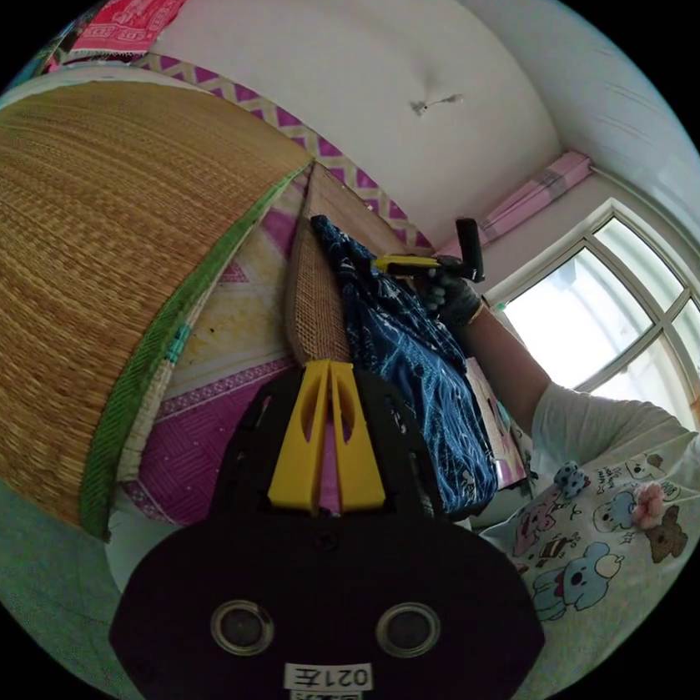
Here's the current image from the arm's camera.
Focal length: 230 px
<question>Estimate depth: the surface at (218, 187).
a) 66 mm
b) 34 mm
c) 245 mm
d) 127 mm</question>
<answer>c</answer>
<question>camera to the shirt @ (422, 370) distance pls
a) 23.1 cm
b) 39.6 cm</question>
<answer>b</answer>
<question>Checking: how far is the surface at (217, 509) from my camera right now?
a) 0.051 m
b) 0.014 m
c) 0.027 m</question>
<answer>a</answer>
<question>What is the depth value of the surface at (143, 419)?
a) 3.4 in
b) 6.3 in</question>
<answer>a</answer>
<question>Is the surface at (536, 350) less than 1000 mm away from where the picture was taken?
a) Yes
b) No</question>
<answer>b</answer>
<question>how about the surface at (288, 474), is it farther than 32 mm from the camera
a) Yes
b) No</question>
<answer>a</answer>
